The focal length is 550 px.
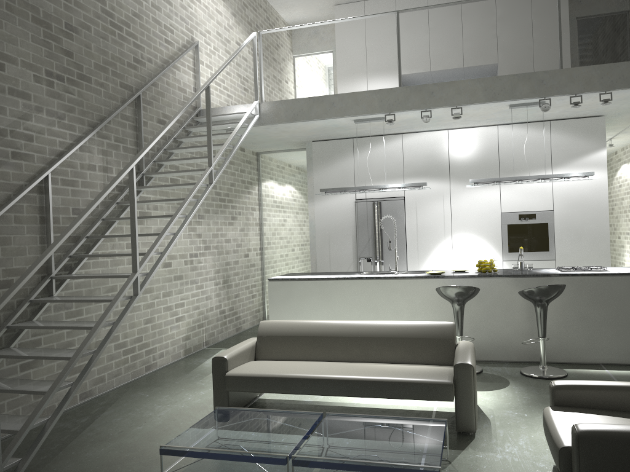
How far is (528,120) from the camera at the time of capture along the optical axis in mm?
7657

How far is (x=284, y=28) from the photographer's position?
7175 millimetres

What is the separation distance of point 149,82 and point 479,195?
4762 millimetres

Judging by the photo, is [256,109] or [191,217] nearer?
[191,217]

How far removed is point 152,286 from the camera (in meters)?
6.35

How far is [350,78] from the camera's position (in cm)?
1062

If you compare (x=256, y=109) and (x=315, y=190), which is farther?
(x=315, y=190)

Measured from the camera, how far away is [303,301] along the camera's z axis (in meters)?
6.73

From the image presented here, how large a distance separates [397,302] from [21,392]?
4.04 metres

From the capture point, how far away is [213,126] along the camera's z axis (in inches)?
273

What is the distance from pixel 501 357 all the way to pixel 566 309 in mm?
868

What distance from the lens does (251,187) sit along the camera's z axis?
30.5ft

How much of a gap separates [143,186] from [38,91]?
4.68ft

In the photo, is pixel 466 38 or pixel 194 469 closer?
pixel 194 469

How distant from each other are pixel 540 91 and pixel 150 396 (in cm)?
540

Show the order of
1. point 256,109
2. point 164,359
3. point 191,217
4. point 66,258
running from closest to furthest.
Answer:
point 66,258
point 191,217
point 164,359
point 256,109

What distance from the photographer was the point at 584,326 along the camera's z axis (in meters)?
5.86

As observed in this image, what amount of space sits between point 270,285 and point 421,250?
2573 millimetres

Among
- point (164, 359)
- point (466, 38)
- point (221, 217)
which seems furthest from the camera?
point (466, 38)

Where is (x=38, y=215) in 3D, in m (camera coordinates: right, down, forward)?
(-2.39, -0.18, 4.71)

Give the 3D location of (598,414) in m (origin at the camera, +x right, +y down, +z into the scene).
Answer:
(1.63, 1.02, 3.13)

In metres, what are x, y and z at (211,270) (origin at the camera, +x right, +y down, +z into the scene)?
(-1.48, 0.50, 7.78)

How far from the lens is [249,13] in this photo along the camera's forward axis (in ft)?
31.2
